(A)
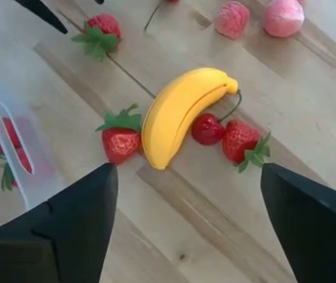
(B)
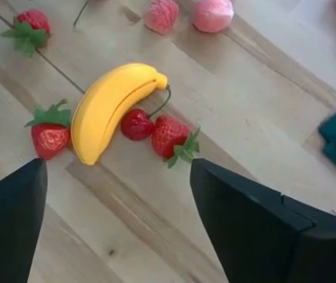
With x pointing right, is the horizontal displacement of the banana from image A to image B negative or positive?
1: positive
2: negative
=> 2
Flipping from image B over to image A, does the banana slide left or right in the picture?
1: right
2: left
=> 1
